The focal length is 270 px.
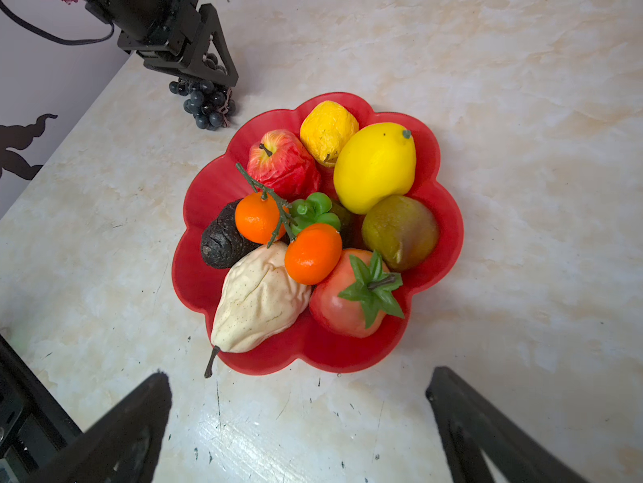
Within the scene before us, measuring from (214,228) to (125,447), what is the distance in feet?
0.56

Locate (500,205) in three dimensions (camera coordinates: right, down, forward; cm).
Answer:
(15.6, -3.0, 25.1)

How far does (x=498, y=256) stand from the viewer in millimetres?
235

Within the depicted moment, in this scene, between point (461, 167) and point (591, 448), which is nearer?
point (591, 448)

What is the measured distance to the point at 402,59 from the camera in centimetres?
34.6

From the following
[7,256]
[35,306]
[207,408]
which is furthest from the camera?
[7,256]

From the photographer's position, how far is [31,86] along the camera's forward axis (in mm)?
468

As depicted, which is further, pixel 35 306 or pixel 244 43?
pixel 244 43

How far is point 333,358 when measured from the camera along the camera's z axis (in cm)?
18.9

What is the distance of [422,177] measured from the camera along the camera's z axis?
0.23m

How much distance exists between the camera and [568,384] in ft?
0.64

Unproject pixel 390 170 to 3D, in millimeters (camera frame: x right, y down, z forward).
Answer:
(50, -50, 205)

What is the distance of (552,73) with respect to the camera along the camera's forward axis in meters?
0.29

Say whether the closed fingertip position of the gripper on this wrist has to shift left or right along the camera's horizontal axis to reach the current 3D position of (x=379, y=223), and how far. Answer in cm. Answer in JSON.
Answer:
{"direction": "right", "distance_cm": 4.8}

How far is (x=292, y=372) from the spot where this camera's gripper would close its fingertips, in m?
0.15

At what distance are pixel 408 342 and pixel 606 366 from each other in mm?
121

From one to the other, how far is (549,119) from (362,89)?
19.3cm

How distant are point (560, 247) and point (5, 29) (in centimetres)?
84.6

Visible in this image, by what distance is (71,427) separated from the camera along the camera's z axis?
0.26 meters

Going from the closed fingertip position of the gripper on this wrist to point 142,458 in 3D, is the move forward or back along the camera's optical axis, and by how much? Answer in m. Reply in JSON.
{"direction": "back", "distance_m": 0.017}

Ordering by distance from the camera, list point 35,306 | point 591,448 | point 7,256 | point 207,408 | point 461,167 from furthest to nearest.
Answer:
point 7,256
point 35,306
point 461,167
point 207,408
point 591,448

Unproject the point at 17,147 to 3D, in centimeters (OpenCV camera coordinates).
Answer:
(-59.5, -17.1, 47.5)

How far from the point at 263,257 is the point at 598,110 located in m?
0.32

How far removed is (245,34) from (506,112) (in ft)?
1.41

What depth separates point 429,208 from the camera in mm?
219

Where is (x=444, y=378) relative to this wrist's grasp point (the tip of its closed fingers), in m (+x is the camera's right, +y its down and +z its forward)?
(0.049, -0.004, 0.001)

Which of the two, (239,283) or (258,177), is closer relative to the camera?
(239,283)
